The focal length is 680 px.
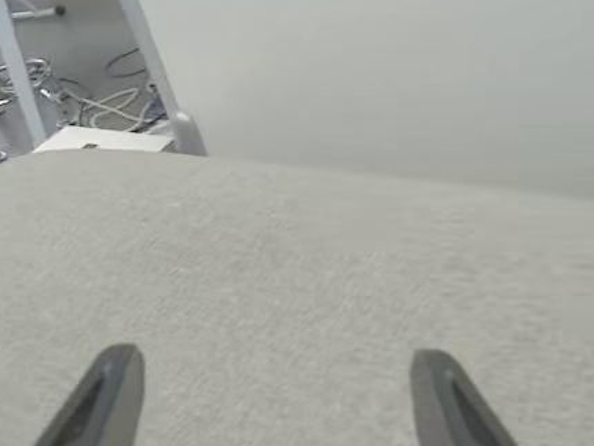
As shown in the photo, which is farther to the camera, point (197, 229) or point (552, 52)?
point (552, 52)

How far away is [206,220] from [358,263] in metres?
0.126

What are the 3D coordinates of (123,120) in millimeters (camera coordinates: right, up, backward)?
(-411, 238, -1608)

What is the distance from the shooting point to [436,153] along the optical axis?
0.720 metres

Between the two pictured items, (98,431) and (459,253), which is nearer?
(98,431)

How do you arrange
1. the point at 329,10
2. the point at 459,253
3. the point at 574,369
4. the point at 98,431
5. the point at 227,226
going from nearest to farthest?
1. the point at 98,431
2. the point at 574,369
3. the point at 459,253
4. the point at 227,226
5. the point at 329,10

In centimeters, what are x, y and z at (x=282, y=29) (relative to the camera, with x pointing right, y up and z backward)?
(-1.7, 20.1, -74.3)

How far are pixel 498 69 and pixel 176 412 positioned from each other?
441 millimetres

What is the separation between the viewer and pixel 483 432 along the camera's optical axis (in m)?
0.088

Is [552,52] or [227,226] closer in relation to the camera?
[227,226]

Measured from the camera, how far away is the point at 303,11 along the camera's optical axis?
71.4 cm

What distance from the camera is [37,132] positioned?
56.29 inches

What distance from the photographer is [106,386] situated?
94mm

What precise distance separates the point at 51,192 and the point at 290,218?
244 mm

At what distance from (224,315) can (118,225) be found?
153mm

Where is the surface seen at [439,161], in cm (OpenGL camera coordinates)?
(14.6, 6.1, -72.4)

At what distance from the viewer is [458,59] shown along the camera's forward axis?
2.109ft

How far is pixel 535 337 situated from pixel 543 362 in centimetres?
1.7

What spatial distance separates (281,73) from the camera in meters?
0.783

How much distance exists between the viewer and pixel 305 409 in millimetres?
317

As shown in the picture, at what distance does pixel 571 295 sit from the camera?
0.349 meters

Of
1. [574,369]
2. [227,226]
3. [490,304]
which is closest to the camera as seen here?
[574,369]

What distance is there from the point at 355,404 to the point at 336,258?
0.116 metres
